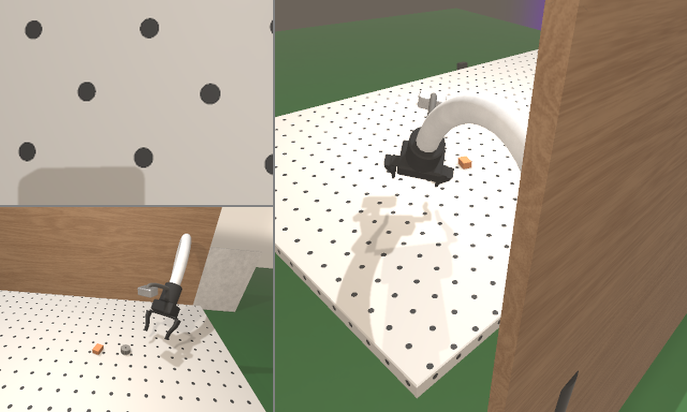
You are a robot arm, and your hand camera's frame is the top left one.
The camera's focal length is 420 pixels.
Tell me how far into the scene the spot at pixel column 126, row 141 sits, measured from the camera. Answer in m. It's about 0.224 m away.
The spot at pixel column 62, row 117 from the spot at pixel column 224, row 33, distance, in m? Looks like 0.098 m.
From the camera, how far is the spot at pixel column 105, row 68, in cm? It's about 23.2 cm away.
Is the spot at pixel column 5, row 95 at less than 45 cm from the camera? Yes.
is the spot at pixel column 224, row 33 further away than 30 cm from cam No.
